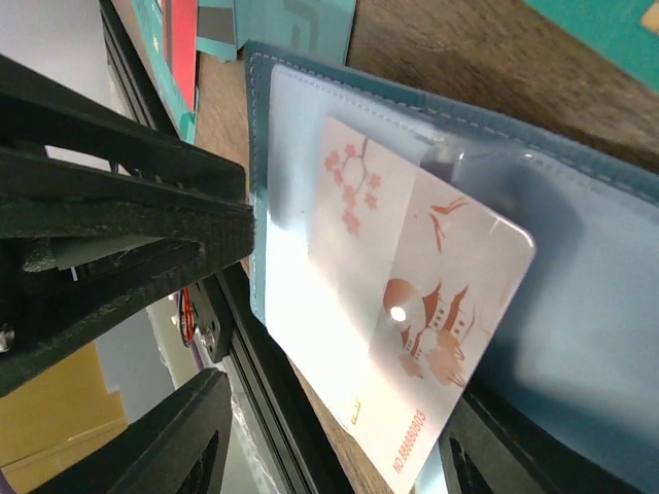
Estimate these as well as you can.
(1) In an image editor, if I drag the gripper horizontally until it overlaps the red credit card located at (175, 45), which direction, left or right, do I drag?
Solution: left
(2) If this photo were flipped horizontally, which side would the red credit card located at (175, 45) be on, right or left?
Solution: right
